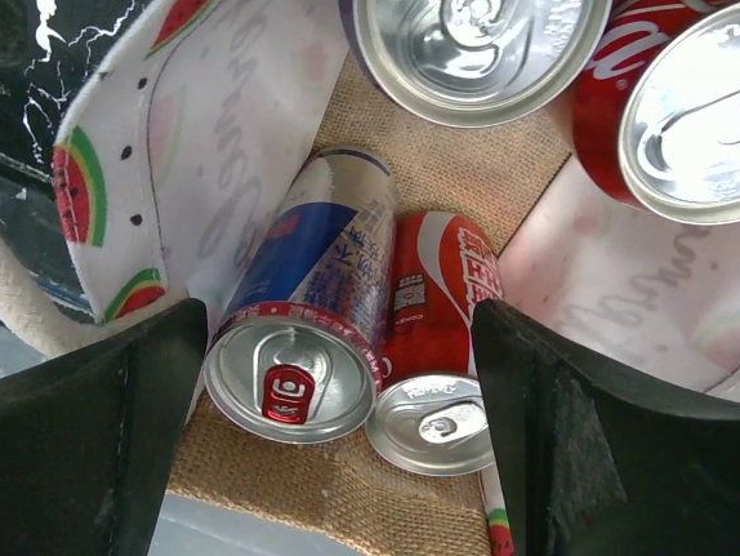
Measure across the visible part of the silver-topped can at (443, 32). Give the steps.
True size ≈ 5.5 cm
Edges: (347, 32), (601, 32)
Size in pixels = 601 − 347 = 254 px
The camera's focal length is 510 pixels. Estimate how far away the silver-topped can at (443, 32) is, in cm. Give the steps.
Depth = focal length × true size ÷ size in pixels = 510 × 5.5 ÷ 254 = 11.0 cm
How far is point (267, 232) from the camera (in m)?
0.196
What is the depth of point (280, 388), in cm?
14.9
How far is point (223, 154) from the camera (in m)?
0.165
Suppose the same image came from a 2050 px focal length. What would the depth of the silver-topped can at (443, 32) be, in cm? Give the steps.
Depth = focal length × true size ÷ size in pixels = 2050 × 5.5 ÷ 254 = 44.4 cm
